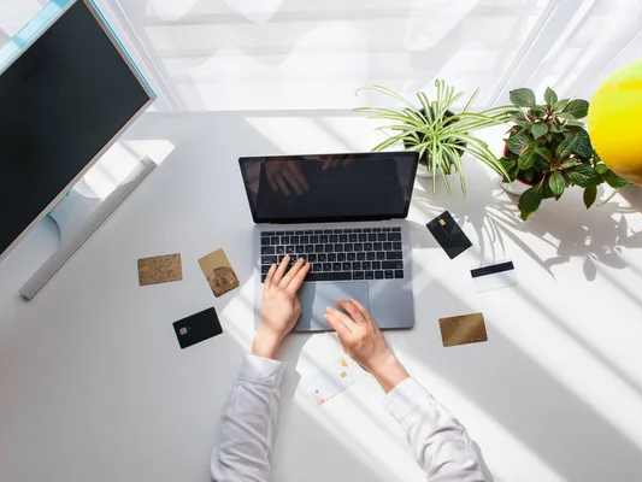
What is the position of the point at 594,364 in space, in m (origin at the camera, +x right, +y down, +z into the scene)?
(0.58, 0.26, 1.00)

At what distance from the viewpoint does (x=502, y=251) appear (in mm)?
1096

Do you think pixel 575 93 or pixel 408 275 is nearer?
pixel 408 275

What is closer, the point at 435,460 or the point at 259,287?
the point at 435,460

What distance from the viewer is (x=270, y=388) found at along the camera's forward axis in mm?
974

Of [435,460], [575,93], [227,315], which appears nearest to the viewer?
[435,460]

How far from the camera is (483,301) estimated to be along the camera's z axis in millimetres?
1058

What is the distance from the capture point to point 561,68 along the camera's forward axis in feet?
5.29

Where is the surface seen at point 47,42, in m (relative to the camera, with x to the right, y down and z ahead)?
(-0.46, -0.34, 0.80)

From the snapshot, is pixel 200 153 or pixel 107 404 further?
pixel 200 153

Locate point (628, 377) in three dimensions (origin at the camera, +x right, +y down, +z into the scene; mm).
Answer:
(651, 290, 994)

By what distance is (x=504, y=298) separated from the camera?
1.06m

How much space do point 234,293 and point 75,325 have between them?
367 mm

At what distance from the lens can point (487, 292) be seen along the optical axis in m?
1.06

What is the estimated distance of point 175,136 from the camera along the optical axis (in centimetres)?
125

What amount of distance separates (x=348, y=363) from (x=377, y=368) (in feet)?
0.22

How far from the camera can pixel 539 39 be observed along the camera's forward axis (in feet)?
4.83

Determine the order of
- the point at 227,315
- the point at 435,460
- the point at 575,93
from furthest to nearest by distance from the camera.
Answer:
1. the point at 575,93
2. the point at 227,315
3. the point at 435,460

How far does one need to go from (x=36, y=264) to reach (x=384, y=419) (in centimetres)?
89

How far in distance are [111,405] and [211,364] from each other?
0.23 m

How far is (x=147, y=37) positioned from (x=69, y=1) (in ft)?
2.97

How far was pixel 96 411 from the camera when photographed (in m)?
1.01

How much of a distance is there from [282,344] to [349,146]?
1.75ft
